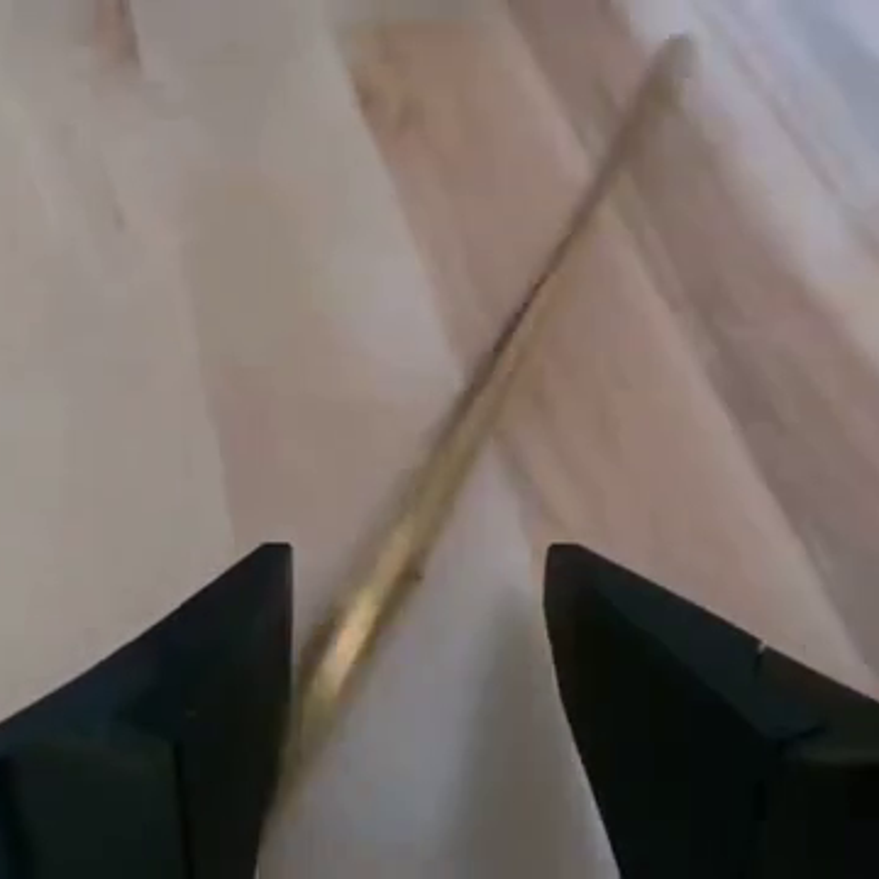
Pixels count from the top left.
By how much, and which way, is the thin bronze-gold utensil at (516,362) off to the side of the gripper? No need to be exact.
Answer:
The left/right displacement of the thin bronze-gold utensil at (516,362) relative to the tool tip is 19 millimetres right.
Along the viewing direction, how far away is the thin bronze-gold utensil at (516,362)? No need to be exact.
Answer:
Along the camera's viewing axis, the thin bronze-gold utensil at (516,362) is 141 millimetres out.
